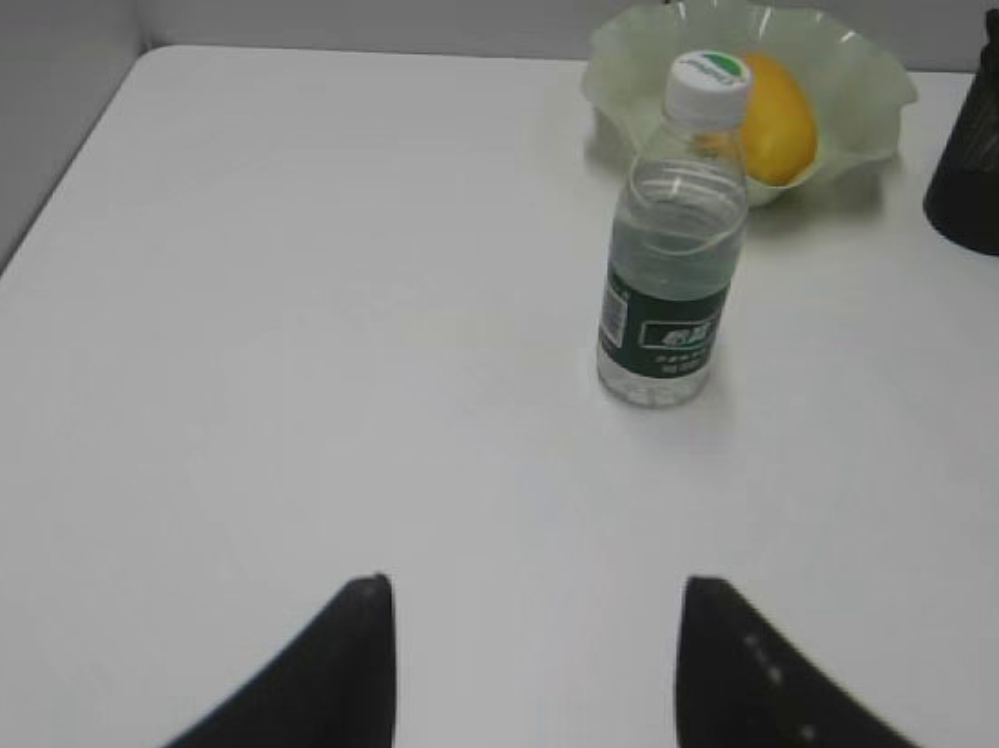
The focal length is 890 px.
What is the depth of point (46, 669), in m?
0.358
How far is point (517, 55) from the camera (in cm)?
67.9
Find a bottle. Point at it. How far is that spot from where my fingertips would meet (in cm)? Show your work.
Where the fingertips would meet: pixel (535, 664), depth ≈ 12.0 cm
Bottle: pixel (682, 209), depth ≈ 37.2 cm
Ahead = object depth − fingertip depth = 37.2 − 12.0 = 25.2 cm
Right of the fingertips ≈ 6.7 cm
Down from the fingertips ≈ -11.6 cm
Total distance = √(ahead² + right² + down²) = √(25.2² + 6.7² + (-11.6)²) = 28.5 cm
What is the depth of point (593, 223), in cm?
55.2
